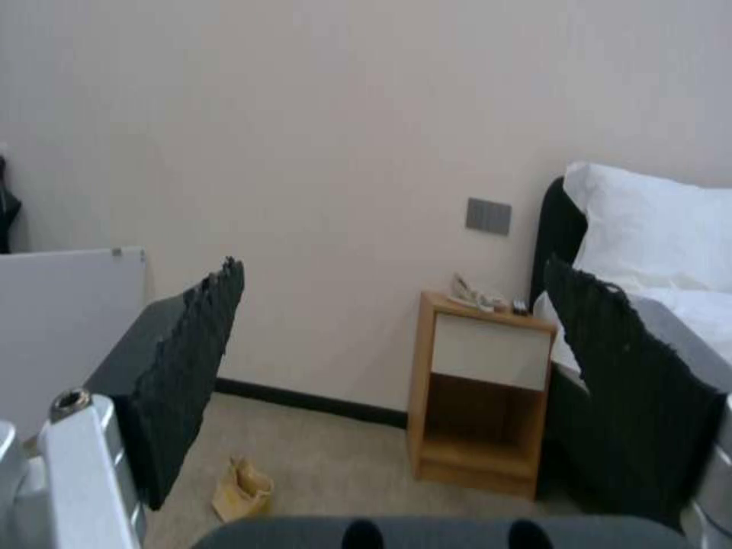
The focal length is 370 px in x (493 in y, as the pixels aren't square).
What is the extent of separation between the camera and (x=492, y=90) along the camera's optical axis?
4.677 feet

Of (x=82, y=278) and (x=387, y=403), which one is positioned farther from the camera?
(x=387, y=403)

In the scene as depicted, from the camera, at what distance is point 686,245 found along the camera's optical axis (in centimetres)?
116.6

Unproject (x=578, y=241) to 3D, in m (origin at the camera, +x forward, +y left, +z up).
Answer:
(1.334, -0.762, 0.087)

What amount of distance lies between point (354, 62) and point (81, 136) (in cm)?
109.8

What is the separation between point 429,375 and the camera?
3.935 ft

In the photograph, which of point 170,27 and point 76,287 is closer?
point 76,287

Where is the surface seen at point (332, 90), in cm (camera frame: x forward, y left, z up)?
(143.4, 13.2, 53.1)

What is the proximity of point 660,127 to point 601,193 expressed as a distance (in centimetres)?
41.0

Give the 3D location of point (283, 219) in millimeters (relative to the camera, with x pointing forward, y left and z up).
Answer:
(1472, 331, 159)

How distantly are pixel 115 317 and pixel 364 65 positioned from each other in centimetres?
115.1

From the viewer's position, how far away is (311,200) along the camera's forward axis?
4.809 feet

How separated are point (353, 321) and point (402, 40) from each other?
2.745 ft

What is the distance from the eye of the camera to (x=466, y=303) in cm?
122.2

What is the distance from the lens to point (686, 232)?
118.5 cm

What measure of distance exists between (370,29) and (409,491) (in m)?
1.244

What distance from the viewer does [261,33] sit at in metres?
1.418

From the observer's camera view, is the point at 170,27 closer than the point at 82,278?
No

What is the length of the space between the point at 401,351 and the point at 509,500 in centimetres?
54.8

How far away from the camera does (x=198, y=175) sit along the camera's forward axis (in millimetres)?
1462

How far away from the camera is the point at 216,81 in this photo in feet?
4.708
